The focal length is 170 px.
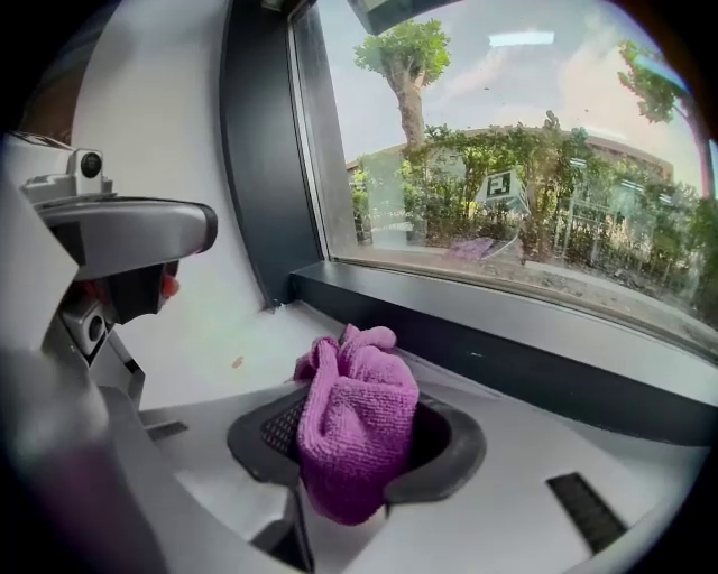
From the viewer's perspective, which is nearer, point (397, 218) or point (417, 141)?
point (417, 141)

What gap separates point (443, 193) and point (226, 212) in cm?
29.7

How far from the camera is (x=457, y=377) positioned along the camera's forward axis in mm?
121

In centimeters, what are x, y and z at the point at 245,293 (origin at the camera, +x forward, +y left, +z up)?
(25.2, 19.0, -0.5)

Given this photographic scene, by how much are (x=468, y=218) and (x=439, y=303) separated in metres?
0.103

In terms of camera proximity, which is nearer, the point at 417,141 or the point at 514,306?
the point at 514,306

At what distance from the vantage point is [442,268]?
7.49 inches

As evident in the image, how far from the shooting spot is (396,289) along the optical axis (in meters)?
0.168

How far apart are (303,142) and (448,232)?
0.862ft

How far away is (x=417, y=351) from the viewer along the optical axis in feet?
0.473

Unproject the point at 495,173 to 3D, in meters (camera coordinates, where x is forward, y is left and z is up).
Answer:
(0.118, -0.132, 0.113)

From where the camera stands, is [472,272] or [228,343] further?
[228,343]

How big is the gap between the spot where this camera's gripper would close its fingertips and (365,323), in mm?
78

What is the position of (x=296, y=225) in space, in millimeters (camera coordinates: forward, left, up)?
(252, 100, 103)

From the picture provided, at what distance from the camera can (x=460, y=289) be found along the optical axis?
148mm

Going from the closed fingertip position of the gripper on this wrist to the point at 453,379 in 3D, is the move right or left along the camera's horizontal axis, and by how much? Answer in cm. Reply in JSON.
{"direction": "right", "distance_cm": 8.6}

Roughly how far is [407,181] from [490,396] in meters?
0.236

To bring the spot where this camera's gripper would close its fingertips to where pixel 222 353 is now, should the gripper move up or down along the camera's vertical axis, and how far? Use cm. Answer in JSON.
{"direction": "down", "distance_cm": 3.4}

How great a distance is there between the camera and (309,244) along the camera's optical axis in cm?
27.6

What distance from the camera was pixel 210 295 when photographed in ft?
0.694

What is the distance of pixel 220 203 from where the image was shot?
193 mm

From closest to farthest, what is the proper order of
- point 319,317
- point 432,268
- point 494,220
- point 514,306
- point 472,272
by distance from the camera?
point 514,306, point 494,220, point 472,272, point 432,268, point 319,317

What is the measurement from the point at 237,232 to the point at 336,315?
0.201 metres

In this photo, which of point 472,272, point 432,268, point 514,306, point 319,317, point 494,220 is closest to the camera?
point 514,306

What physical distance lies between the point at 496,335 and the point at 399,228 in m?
0.173

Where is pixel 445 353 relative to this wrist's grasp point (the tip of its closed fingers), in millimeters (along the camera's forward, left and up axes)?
(17, -77, 2)

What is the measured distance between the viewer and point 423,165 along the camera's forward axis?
0.528 feet
